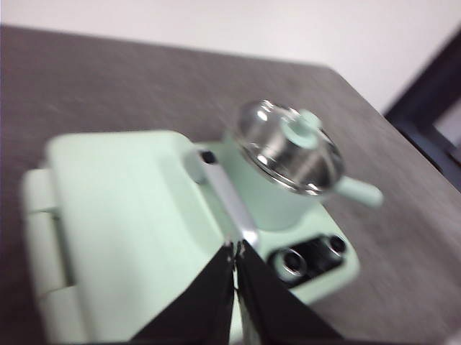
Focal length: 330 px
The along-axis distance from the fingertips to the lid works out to 11 inches.
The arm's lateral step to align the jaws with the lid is 2 inches to the right.
